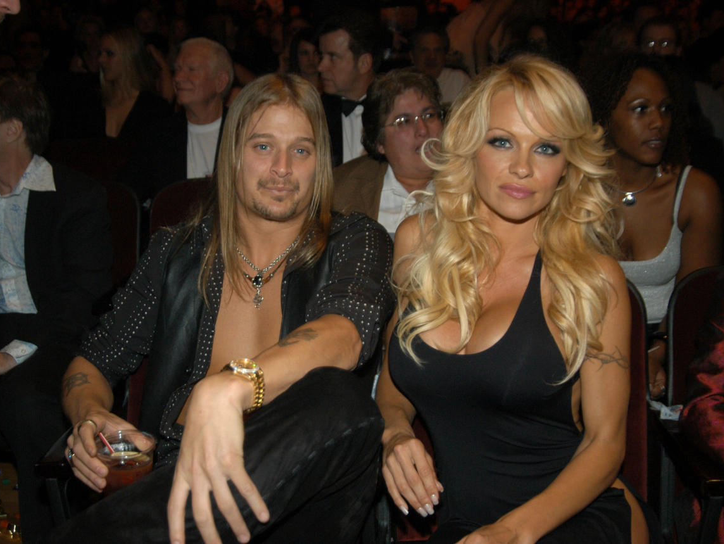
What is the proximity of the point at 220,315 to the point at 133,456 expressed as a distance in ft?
1.79

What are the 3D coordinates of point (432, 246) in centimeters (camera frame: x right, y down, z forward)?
(19, -7, 178)

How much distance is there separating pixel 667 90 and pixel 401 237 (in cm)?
138

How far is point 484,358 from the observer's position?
1.54 metres

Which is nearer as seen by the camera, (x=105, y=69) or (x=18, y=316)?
(x=18, y=316)

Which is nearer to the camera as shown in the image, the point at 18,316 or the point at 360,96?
the point at 18,316

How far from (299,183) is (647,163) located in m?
1.43

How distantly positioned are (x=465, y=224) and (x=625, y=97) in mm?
1188

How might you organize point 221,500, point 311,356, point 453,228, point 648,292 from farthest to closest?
point 648,292 > point 453,228 > point 311,356 > point 221,500

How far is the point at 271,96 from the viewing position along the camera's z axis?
1.85 meters

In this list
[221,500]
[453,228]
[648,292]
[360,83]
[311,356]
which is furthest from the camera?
[360,83]

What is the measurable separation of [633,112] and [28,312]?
2.40 meters

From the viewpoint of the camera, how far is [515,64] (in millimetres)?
1672

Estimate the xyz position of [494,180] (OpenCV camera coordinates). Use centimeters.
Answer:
(32, -22, 165)

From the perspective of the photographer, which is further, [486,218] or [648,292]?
[648,292]

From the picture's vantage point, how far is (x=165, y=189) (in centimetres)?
270

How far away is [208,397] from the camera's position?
3.72 ft

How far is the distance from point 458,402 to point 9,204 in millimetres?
1902

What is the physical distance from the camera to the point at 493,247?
175 centimetres

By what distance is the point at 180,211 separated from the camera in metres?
2.67

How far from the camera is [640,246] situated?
8.31 ft

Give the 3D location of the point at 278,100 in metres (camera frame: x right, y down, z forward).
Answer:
(-0.23, -0.47, 1.85)

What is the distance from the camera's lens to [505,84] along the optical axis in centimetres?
165
